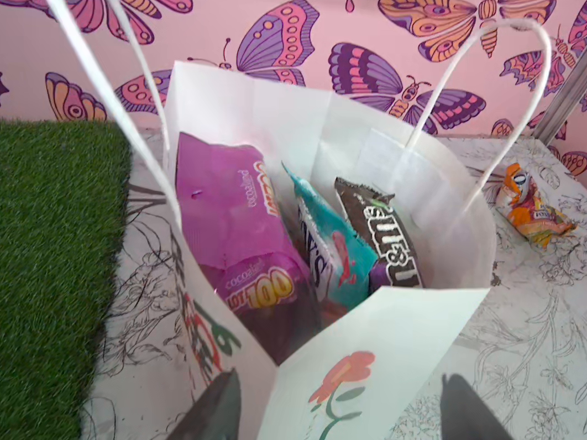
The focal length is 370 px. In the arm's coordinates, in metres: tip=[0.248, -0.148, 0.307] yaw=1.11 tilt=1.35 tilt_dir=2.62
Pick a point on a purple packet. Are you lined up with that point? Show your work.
Purple packet: at (231, 225)
Going straight down, the gripper lands: below the image
Offset right in the image ≈ -0.051 m
Offset up in the image ≈ 0.119 m
Image right, in the arm's axes = (cos(yaw), sin(yaw)) = (cos(1.11), sin(1.11)) = (0.445, 0.896)
Image up, in the arm's axes = (-sin(yaw), cos(yaw)) = (-0.896, 0.445)
Move = offset right * image right + offset up * image up = -0.051 * (0.445, 0.896) + 0.119 * (-0.896, 0.445) = (-0.129, 0.007) m
Goal = tip + move = (0.248, -0.148) + (-0.129, 0.007) = (0.119, -0.141) m
Distance to move = sqrt((-0.129)^2 + 0.007^2) = 0.129 m
Lined up (within 0.02 m)? 0.129 >= 0.02, so no
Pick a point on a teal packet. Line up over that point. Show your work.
Teal packet: at (335, 250)
Going straight down, the gripper lands: below the image
Offset right in the image ≈ 0.016 m
Offset up in the image ≈ 0.120 m
Image right, in the arm's axes = (cos(yaw), sin(yaw)) = (cos(1.11), sin(1.11)) = (0.445, 0.896)
Image up, in the arm's axes = (-sin(yaw), cos(yaw)) = (-0.896, 0.445)
Move = offset right * image right + offset up * image up = 0.016 * (0.445, 0.896) + 0.120 * (-0.896, 0.445) = (-0.100, 0.068) m
Goal = tip + move = (0.248, -0.148) + (-0.100, 0.068) = (0.148, -0.080) m
Distance to move = sqrt((-0.100)^2 + 0.068^2) = 0.121 m
Lined up already (within 0.02 m)? 0.121 >= 0.02, so no
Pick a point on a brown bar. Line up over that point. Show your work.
Brown bar: at (380, 225)
Going straight down, the gripper lands: below the image
Offset right in the image ≈ 0.046 m
Offset up in the image ≈ 0.139 m
Image right, in the arm's axes = (cos(yaw), sin(yaw)) = (cos(1.11), sin(1.11)) = (0.445, 0.896)
Image up, in the arm's axes = (-sin(yaw), cos(yaw)) = (-0.896, 0.445)
Move = offset right * image right + offset up * image up = 0.046 * (0.445, 0.896) + 0.139 * (-0.896, 0.445) = (-0.104, 0.103) m
Goal = tip + move = (0.248, -0.148) + (-0.104, 0.103) = (0.144, -0.045) m
Distance to move = sqrt((-0.104)^2 + 0.103^2) = 0.146 m
Lined up already (within 0.02 m)? 0.146 >= 0.02, so no
